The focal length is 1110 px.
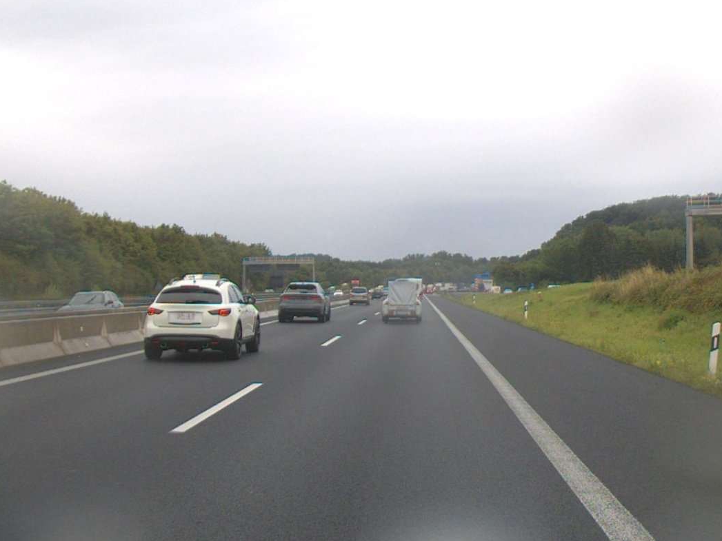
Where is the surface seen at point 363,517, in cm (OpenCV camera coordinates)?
(1, 158, 749)

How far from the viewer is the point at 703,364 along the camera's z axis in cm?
2163

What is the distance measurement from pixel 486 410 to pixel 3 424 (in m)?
5.80

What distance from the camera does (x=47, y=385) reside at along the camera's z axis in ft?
57.0

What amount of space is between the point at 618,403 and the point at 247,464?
704 centimetres

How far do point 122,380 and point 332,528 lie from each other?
11.9 m

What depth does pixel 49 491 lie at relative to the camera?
8.52 m

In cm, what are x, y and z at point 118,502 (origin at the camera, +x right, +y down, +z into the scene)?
(-173, 158, 809)

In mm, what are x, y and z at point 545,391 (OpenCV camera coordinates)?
(2826, 1769, 16895)

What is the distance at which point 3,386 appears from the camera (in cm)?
1755

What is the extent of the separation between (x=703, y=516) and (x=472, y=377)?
486 inches

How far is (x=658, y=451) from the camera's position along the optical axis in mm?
10718

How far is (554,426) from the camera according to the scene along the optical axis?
1251 cm

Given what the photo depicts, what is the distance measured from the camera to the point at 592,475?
30.3ft

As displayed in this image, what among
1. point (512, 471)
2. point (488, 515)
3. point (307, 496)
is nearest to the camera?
point (488, 515)

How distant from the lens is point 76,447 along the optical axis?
35.6ft

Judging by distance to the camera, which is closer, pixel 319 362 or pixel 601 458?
pixel 601 458

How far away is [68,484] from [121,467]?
74cm

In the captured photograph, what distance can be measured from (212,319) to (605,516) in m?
15.6

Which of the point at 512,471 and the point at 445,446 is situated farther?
the point at 445,446

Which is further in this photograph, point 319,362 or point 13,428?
point 319,362

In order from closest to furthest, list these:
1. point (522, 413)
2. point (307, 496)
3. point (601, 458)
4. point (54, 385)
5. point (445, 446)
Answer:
point (307, 496) < point (601, 458) < point (445, 446) < point (522, 413) < point (54, 385)

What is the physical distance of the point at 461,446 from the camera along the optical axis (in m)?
10.9
